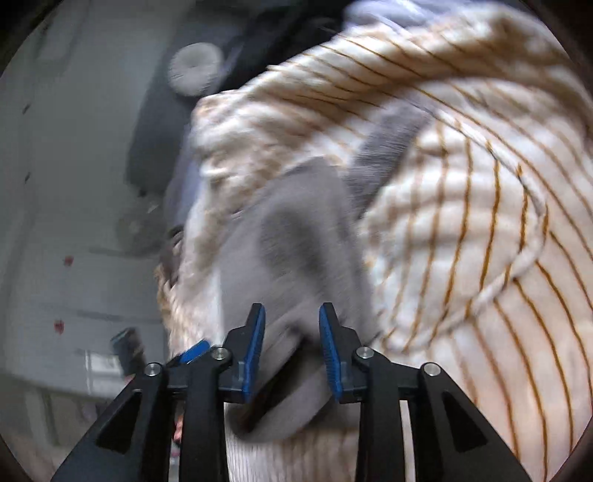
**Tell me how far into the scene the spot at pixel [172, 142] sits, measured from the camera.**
137.8 cm

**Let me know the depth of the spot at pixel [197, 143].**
35.3 cm

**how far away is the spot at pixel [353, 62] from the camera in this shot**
15.1 cm

